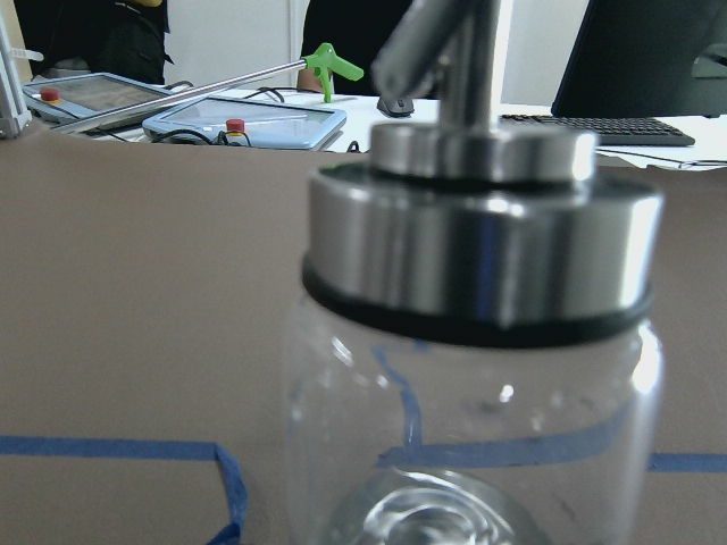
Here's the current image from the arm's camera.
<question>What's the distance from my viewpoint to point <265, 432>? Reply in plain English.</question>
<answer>In this image, the depth of point <265, 432> is roughly 24.7 cm.</answer>
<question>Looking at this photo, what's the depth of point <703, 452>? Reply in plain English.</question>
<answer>The estimated depth of point <703, 452> from the camera is 25.1 cm.</answer>
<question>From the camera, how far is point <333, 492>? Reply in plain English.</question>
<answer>In this image, the depth of point <333, 492> is roughly 22.1 cm.</answer>
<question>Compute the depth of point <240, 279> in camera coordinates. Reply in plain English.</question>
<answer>The camera's distance to point <240, 279> comes out to 35.5 cm.</answer>
